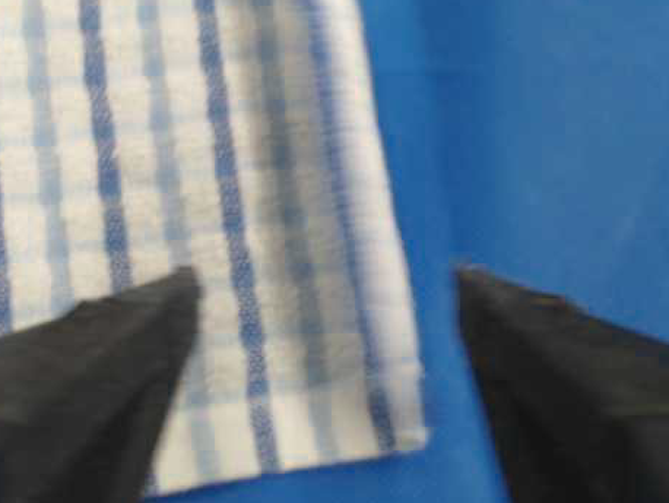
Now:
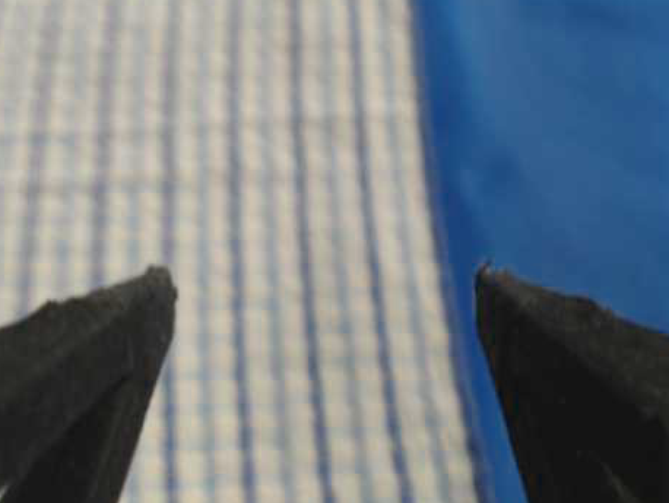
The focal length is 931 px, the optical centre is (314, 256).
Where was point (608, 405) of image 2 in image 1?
on the gripper
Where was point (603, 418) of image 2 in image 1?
on the gripper
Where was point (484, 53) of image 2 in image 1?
out of view
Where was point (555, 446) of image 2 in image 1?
on the gripper
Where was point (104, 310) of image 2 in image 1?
on the gripper
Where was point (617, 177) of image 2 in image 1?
out of view
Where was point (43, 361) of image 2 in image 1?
on the gripper
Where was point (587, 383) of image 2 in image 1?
on the gripper
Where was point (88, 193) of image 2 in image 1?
out of view
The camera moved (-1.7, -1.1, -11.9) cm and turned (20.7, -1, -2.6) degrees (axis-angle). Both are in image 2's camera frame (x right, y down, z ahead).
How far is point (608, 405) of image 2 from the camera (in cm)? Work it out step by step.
In image 1: it moves with the camera, so can't triangulate
Depth: about 10.3 cm
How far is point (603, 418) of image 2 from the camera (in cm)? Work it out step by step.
In image 1: it moves with the camera, so can't triangulate
Depth: about 10.5 cm
